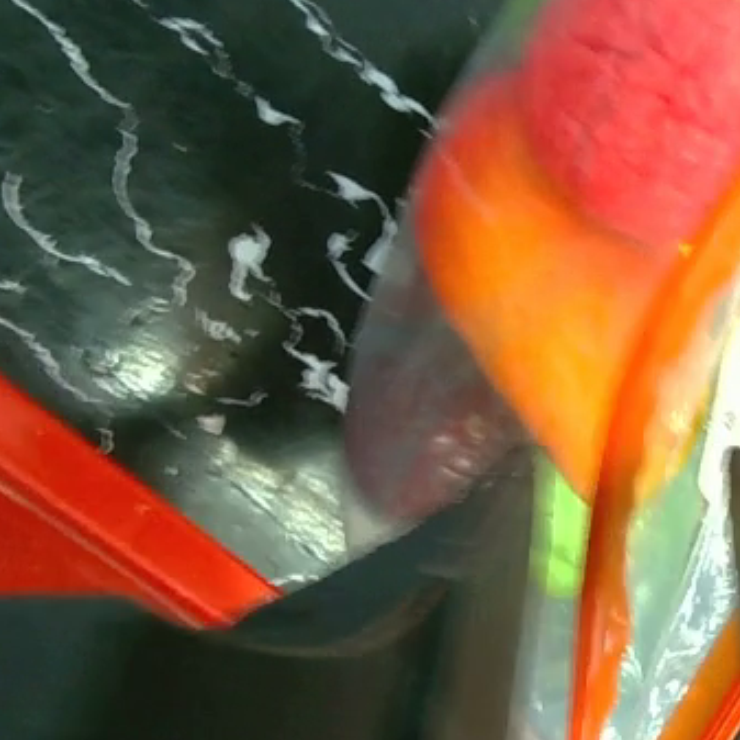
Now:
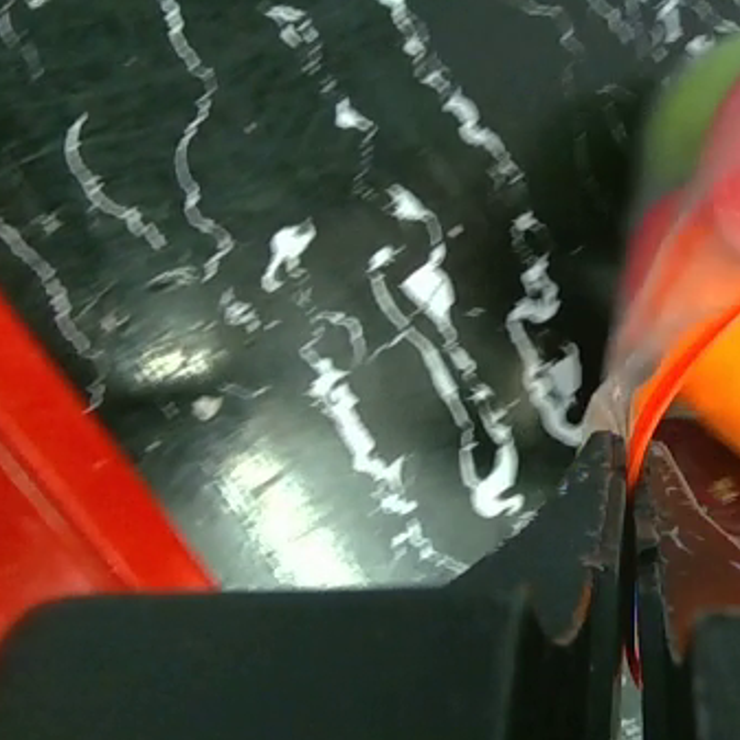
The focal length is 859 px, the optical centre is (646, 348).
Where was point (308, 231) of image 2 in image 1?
[262, 237]
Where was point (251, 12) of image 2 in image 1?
[150, 28]
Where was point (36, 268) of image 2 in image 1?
[17, 333]
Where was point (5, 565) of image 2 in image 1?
hidden
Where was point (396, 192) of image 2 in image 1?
[336, 175]
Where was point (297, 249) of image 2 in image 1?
[257, 257]
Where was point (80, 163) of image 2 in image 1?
[27, 223]
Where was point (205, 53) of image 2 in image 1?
[115, 83]
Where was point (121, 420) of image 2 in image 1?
[136, 454]
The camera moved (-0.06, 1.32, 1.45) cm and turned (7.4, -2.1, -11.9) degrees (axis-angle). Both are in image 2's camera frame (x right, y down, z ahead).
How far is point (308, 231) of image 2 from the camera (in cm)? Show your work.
Same point in image 1: (262, 237)
Lens distortion: small
With the camera's turn undone = (262, 237) rotated by (-7.4, 2.1, 11.9) degrees = (323, 277)
Shift in y = 277 − 231 = 46 px
Pixels from centre = 277 − 348 = -71 px
Depth = (focal length × move down − pixels from centre × move ahead) ÷ shift = (859 × 1.32 − (-71) × 1.45) ÷ 46 = (1133.88 − (-102.95)) ÷ 46 = 1236.83 ÷ 46 = 26.9 cm
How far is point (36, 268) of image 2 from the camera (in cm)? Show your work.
Same point in image 1: (17, 333)
Lens distortion: too large to triangulate
Estimated depth ≈ 23.2 cm
